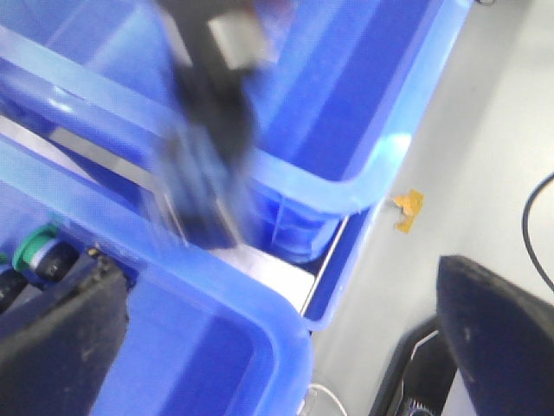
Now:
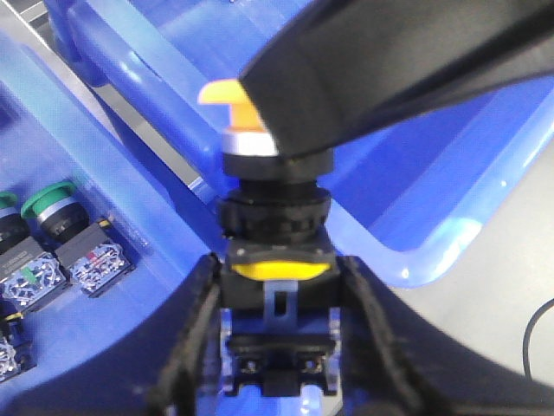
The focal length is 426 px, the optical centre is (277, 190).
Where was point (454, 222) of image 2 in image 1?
[385, 140]
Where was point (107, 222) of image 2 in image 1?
[95, 250]
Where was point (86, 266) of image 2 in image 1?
hidden
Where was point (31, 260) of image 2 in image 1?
hidden
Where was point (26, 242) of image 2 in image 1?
[26, 290]
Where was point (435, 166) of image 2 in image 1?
[383, 106]
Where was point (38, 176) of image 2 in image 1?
[22, 230]
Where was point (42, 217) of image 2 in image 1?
[34, 264]
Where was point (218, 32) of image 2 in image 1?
[146, 47]
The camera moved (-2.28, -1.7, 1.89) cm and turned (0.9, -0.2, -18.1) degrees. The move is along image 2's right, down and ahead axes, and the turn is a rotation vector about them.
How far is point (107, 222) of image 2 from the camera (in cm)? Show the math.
Match in image 1: (95, 250)
Lens distortion: small
With the camera's turn undone = (95, 250) rotated by (-0.9, 0.2, 18.1) degrees = (86, 197)
Disparity in y = 197 - 222 = -25 px
Pixels from centre = 197 - 190 = 7 px
Depth = (focal length · move down - pixels from centre · move ahead) / disparity = (426 · (-1.7) - 7 · 1.89) / (-25) = (-724.2 - 13.23) / (-25) = -737.43 / (-25) = 29.5 cm
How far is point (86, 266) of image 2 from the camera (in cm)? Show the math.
Match in image 1: hidden, so can't triangulate
Estimated depth ≈ 28.2 cm
